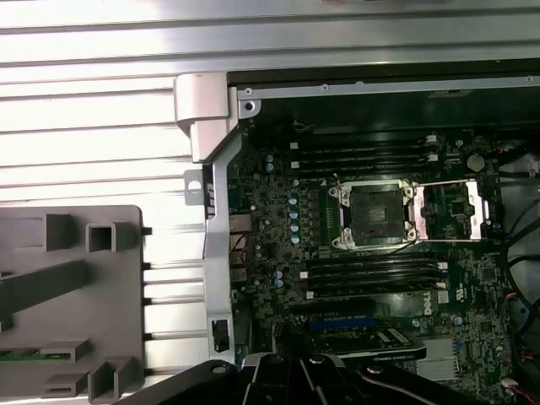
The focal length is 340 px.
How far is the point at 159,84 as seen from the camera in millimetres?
383

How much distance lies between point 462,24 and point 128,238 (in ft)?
1.486

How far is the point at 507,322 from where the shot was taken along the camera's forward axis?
366 mm

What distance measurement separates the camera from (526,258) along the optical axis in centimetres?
37.8

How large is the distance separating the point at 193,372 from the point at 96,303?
317 millimetres

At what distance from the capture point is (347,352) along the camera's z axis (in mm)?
293

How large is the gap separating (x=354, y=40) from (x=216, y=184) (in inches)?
10.79

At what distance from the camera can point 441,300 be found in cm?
36.5

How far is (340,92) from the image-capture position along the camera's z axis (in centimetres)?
21.7

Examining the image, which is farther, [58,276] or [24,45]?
[24,45]

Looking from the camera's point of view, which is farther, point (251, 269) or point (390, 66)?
point (251, 269)

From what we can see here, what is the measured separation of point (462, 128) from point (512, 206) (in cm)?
11.0

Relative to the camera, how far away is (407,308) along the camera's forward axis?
14.32 inches

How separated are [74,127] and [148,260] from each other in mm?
175

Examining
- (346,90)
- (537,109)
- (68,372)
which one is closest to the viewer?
(346,90)

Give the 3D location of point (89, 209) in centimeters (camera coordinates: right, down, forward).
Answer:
(-20.2, 0.3, 37.3)

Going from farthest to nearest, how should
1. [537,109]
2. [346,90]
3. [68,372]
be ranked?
[68,372] → [537,109] → [346,90]

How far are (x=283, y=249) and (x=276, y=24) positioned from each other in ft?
0.850

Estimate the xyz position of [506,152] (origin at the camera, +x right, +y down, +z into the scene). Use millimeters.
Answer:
(276, -64, 383)

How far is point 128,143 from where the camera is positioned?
1.250ft

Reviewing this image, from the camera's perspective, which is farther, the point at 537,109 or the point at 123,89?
the point at 123,89

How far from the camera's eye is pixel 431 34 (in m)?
0.385

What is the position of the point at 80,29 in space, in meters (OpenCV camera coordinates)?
(-0.218, -0.205, 0.382)
